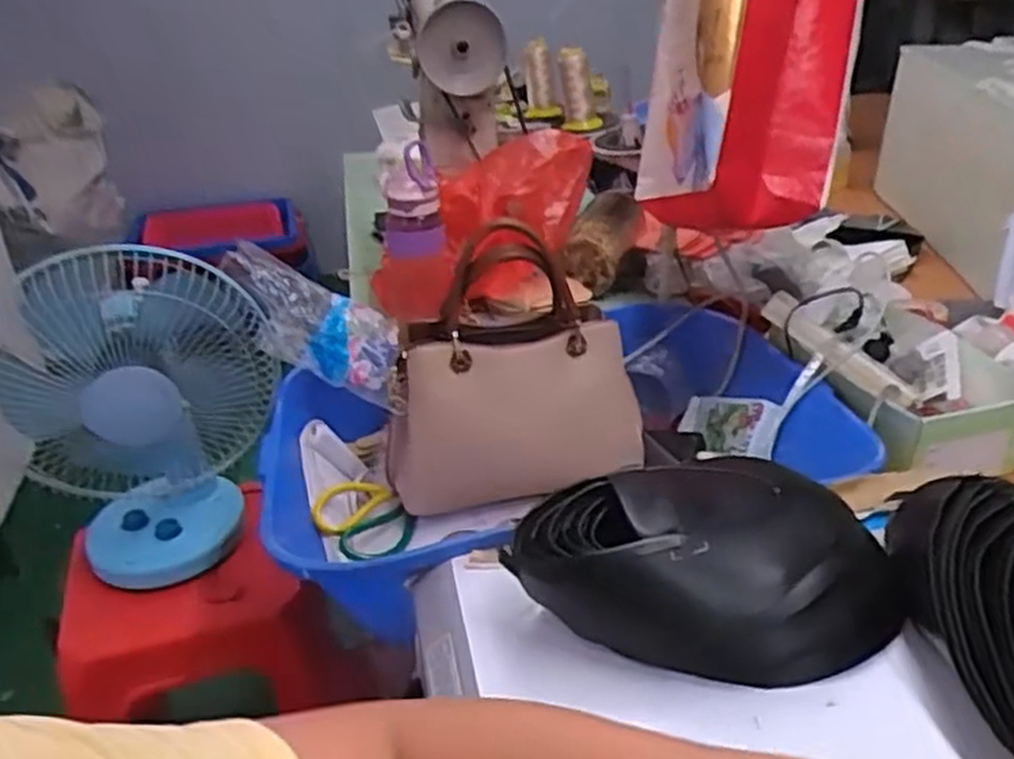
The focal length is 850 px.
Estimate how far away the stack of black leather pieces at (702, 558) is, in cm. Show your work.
Endpoints: (515, 527), (904, 609)
Real size ≈ 30.1 cm
Apparent size = √((904 - 515)² + (609 - 527)²) = 398 px
Depth = focal length · real size / apparent size = 850 · 30.1 / 398 = 64.3 cm
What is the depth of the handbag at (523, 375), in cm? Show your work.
Endpoints: (510, 218), (510, 500)
Real size ≈ 30.7 cm
Apparent size = 500 - 218 = 282 px
Depth = focal length · real size / apparent size = 850 · 30.7 / 282 = 92.5 cm
